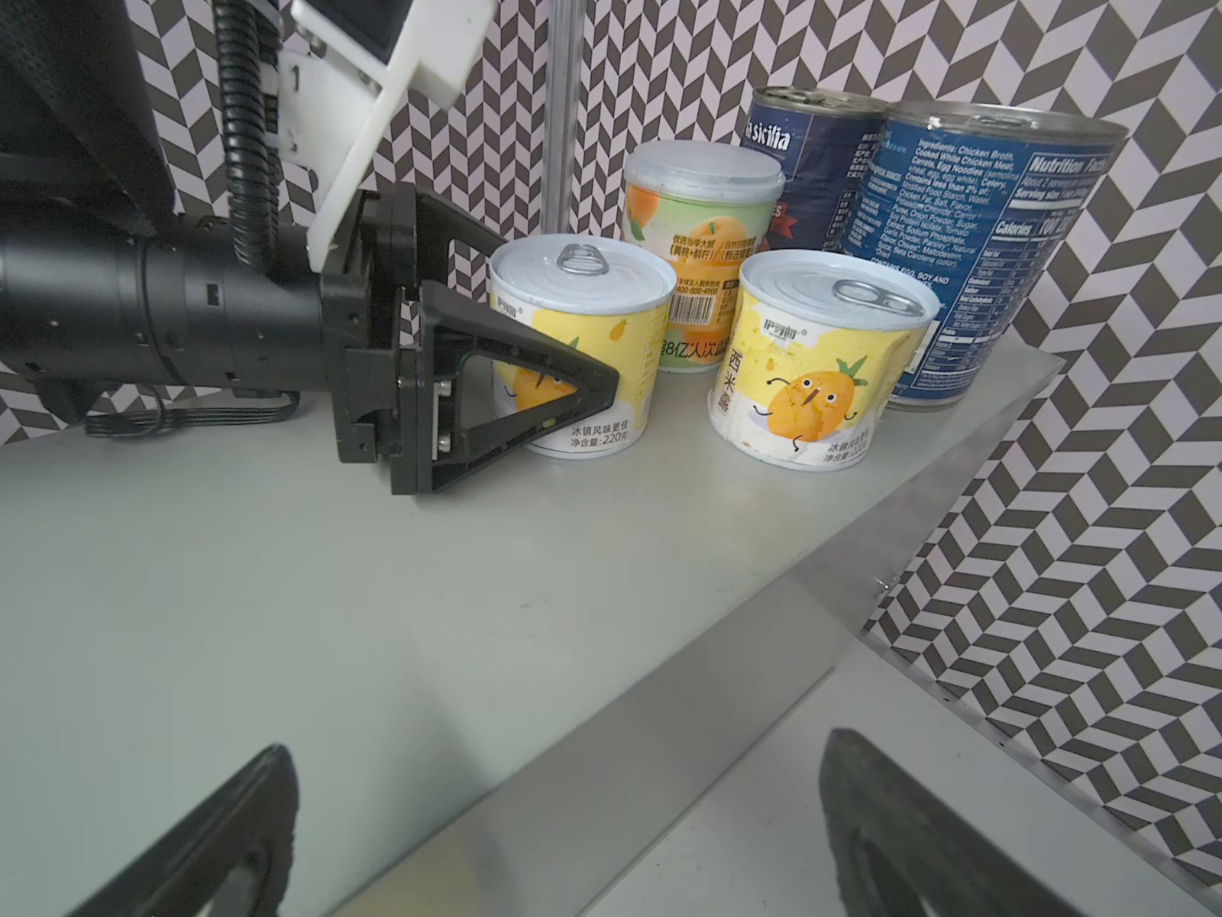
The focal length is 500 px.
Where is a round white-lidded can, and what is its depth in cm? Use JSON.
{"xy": [832, 319], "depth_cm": 18.4}
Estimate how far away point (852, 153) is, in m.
0.26
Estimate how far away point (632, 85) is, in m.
0.62
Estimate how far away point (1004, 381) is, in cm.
28.9
